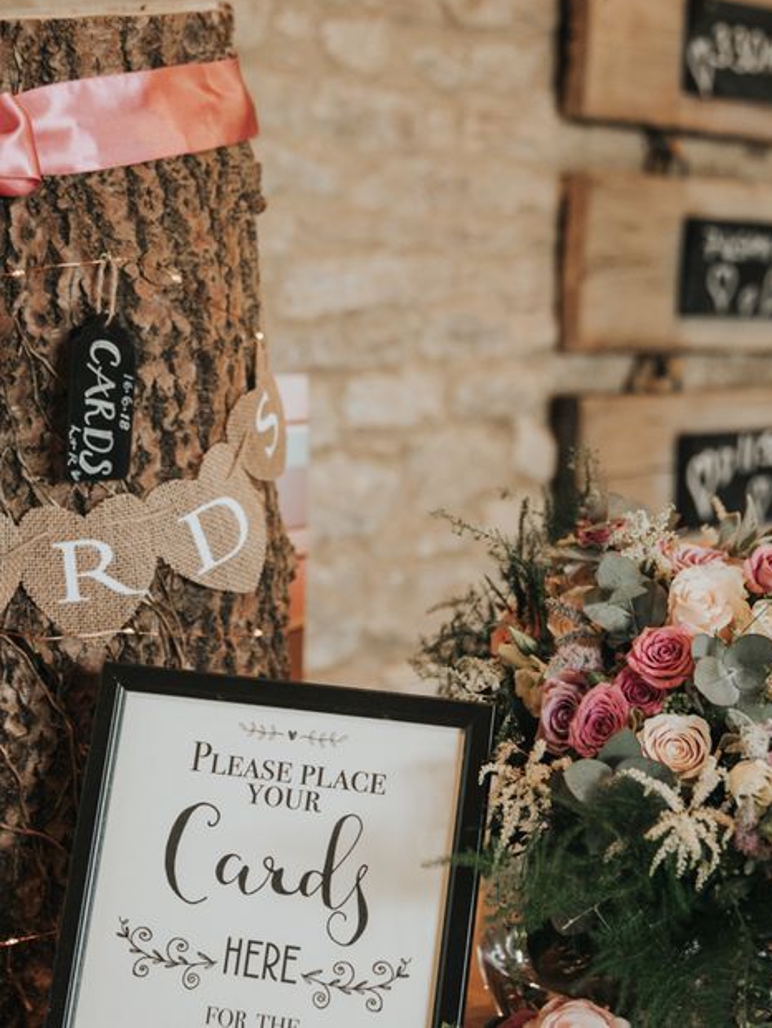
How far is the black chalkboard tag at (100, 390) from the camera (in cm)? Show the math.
Opposite edges: (100, 318), (100, 482)
Physical size: about 12.5 cm
Size in pixels = 482 - 318 = 164 px
Focal length: about 1450 px
Distance = focal length * physical size / size in pixels = 1450 * 12.5 / 164 = 110.5 cm
